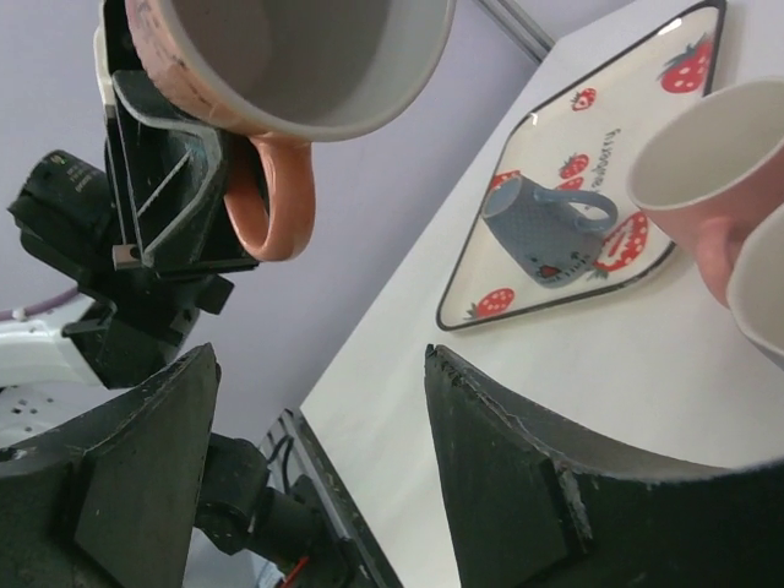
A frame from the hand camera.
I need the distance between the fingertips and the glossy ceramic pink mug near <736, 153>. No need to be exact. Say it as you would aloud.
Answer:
eleven inches
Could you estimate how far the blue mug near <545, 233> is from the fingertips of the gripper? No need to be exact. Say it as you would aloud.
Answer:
thirteen inches
